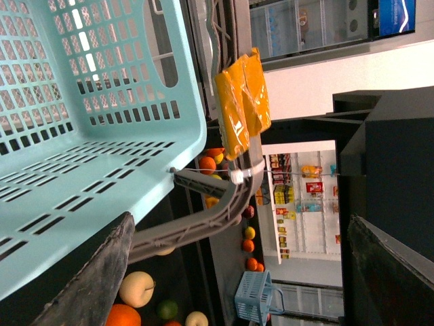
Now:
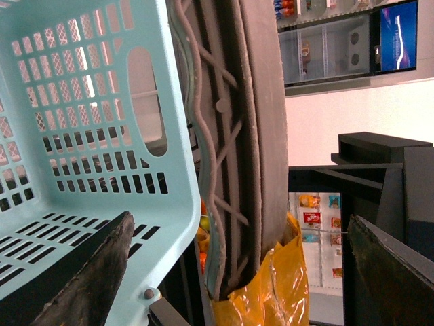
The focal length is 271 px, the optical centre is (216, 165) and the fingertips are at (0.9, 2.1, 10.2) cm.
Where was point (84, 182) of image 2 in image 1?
[112, 115]
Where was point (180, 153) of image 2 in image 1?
[188, 82]
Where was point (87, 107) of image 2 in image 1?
[112, 50]
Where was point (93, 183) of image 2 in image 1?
[119, 115]
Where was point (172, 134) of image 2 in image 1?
[181, 68]
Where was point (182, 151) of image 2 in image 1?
[190, 81]
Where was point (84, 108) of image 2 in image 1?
[110, 51]
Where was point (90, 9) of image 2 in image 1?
out of view
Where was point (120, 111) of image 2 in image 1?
[139, 51]
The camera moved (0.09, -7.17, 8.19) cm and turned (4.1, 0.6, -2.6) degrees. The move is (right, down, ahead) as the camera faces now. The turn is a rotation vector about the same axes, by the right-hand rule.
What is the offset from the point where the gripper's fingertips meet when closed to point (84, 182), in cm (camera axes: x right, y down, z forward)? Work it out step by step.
Match in image 1: (112, 115)
Lens distortion: small
With the camera's turn undone = (112, 115) rotated by (-4.1, -0.6, 2.6) degrees = (112, 130)
Shift in y = 130 − 182 = -52 px
Pixels from centre = 130 − 165 = -35 px
Depth = (focal length × move down − pixels from centre × move ahead) / shift = (271 × (-7.17) − (-35) × 8.19) / (-52) = (-1943.07 − (-286.65)) / (-52) = -1656.42 / (-52) = 31.9 cm
Right of the camera ≈ -15.7 cm
Down from the camera ≈ 2.0 cm
From the fingertips = (right, down, depth) − fingertips = (-15.7, 2.0, 31.9) − (0.9, 2.1, 10.2) = (-16.6, -0.1, 21.7) cm
Between the fingers? no
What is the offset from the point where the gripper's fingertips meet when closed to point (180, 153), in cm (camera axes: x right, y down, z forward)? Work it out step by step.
Match in image 1: (188, 82)
Lens distortion: small
With the camera's turn undone = (188, 82) rotated by (-4.1, -0.6, 2.6) degrees = (189, 101)
Shift in y = 101 − 153 = -52 px
Pixels from centre = 101 − 165 = -64 px
Depth = (focal length × move down − pixels from centre × move ahead) / shift = (271 × (-7.17) − (-64) × 8.19) / (-52) = (-1943.07 − (-524.16)) / (-52) = -1418.91 / (-52) = 27.3 cm
Right of the camera = (x − centre x) × depth / focal length = (180 − 216) × 27.3 / 271 = -3.6 cm
Down from the camera = (y − centre y) × depth / focal length = (153 − 165) × 27.3 / 271 = -1.2 cm
From the fingertips = (right, down, depth) − fingertips = (-3.6, -1.2, 27.3) − (0.9, 2.1, 10.2) = (-4.5, -3.3, 17.1) cm
Between the fingers? no
